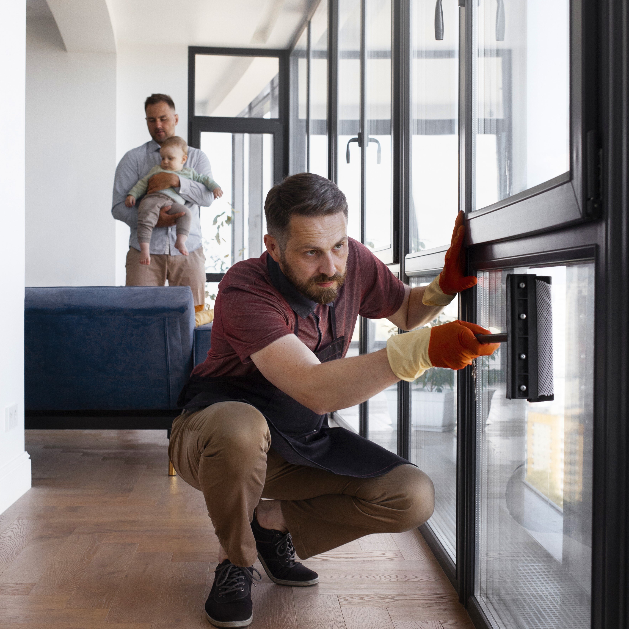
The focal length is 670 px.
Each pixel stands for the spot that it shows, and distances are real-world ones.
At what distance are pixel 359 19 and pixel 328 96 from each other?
80 centimetres

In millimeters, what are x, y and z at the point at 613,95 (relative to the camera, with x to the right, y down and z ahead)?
(397, -291, 910)

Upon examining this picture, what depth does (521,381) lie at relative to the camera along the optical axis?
3.64ft

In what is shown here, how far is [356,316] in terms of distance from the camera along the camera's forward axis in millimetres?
1780

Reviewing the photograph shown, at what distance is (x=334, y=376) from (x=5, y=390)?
1572 millimetres

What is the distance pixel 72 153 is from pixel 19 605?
4966 mm

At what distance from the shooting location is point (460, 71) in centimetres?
163

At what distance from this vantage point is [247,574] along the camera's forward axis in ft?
5.18

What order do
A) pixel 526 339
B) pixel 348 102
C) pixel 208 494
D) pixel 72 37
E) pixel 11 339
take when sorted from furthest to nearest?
1. pixel 72 37
2. pixel 348 102
3. pixel 11 339
4. pixel 208 494
5. pixel 526 339

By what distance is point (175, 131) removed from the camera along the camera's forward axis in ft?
19.3

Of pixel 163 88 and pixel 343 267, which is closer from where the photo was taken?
pixel 343 267

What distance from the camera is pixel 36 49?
5.78 metres

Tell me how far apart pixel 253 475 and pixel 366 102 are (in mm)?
2075

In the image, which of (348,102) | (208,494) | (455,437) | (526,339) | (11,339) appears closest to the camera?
(526,339)

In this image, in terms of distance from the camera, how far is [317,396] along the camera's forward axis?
4.45 ft

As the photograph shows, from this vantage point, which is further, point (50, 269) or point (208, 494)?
point (50, 269)

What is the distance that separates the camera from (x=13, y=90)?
8.09 ft

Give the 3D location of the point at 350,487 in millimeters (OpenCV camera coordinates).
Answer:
(87, 418, 1610)

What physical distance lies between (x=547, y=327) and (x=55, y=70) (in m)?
5.80

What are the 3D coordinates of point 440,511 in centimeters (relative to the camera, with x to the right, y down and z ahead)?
(38, 59, 201)

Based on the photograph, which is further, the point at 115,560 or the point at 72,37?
the point at 72,37

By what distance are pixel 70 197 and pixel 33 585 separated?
186 inches

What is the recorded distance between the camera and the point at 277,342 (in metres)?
1.43
